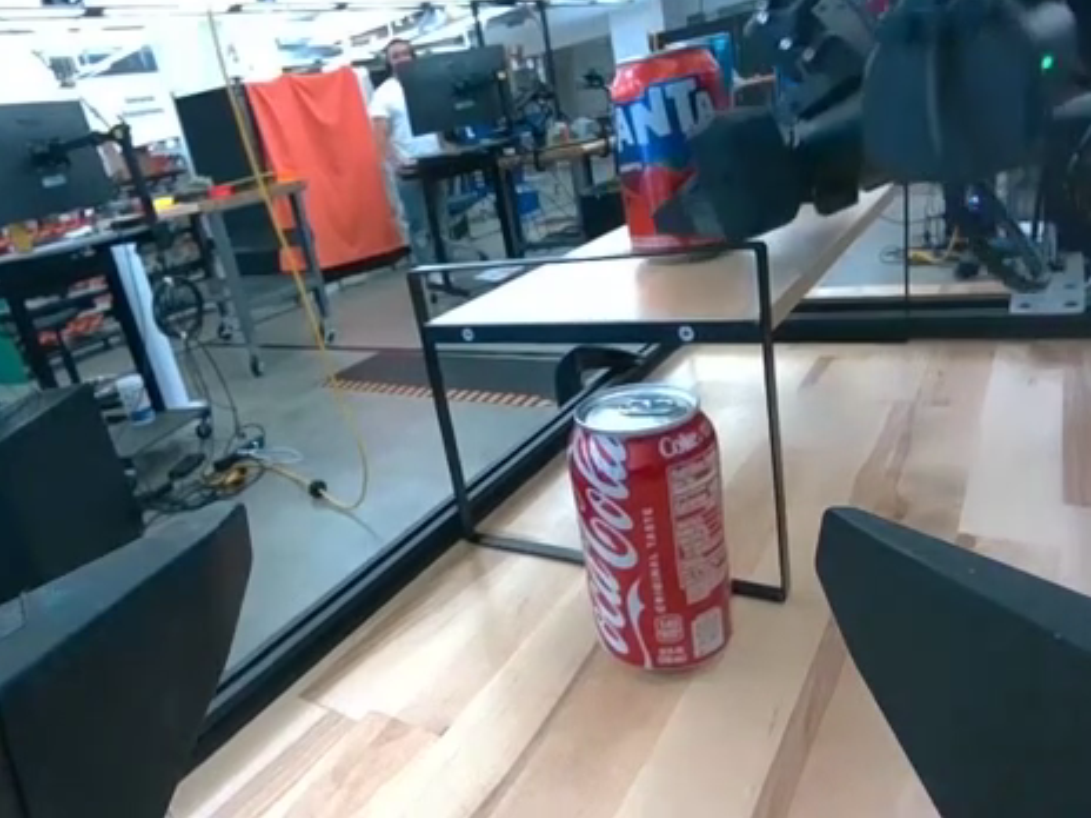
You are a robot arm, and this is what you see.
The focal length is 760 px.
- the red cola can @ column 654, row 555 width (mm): 61
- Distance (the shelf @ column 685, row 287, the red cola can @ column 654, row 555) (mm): 149
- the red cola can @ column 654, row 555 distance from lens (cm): 32.1
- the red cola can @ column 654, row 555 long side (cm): 12.9
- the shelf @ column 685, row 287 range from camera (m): 0.395
